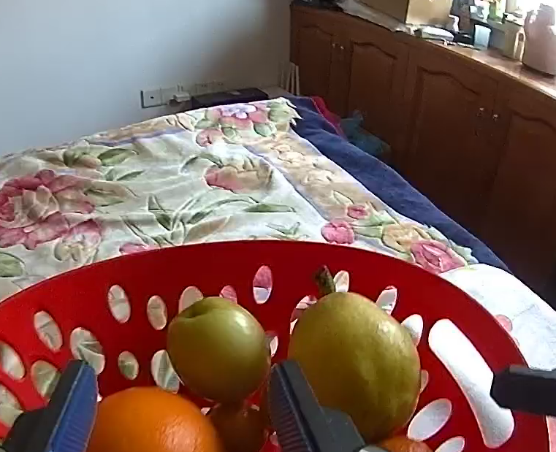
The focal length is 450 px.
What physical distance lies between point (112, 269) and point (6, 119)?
176.7cm

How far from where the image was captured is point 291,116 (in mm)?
1272

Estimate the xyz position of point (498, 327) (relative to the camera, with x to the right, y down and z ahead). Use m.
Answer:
(0.098, 0.041, 0.176)

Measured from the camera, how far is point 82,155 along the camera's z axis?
1.028 meters

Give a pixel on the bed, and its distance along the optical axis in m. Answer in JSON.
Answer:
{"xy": [117, 189], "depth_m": 0.938}

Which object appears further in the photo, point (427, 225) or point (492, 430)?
point (427, 225)

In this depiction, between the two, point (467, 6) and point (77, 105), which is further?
point (77, 105)

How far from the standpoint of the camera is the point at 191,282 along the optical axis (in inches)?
9.32

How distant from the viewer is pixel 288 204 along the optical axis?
93.0cm

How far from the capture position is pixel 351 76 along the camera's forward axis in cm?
180.0

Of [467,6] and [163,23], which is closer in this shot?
[467,6]

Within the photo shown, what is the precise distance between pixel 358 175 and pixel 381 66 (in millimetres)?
783

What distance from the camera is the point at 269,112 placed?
1269 mm

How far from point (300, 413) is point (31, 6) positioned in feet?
6.036

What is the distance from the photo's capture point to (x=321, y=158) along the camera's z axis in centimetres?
111.6

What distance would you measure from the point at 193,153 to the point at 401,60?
0.917 meters

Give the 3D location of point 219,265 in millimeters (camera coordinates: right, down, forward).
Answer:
(-31, 21, 239)

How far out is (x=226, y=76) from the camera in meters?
2.026
